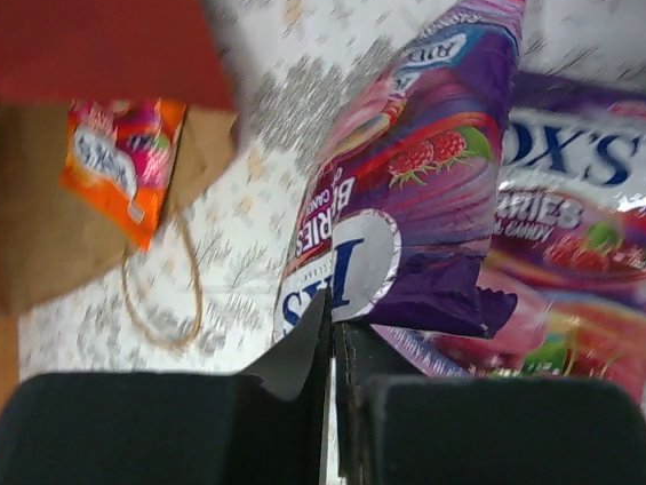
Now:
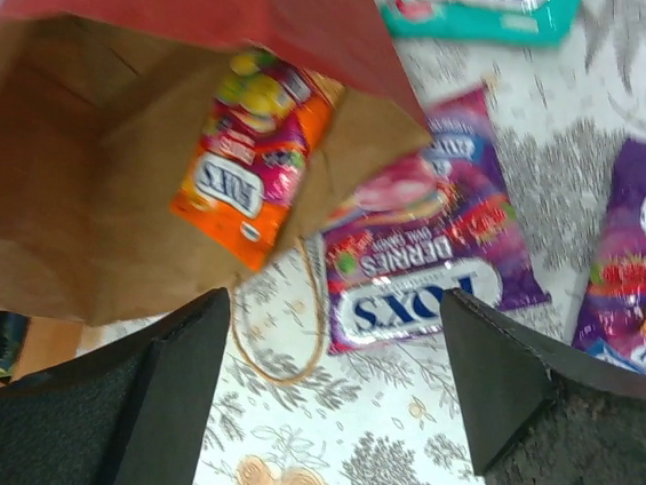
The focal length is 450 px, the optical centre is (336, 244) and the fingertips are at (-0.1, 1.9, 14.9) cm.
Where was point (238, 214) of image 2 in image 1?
[119, 194]
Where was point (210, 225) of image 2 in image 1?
[99, 202]
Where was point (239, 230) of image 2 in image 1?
[126, 211]
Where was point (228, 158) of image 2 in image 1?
[99, 135]
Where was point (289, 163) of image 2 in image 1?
[154, 147]
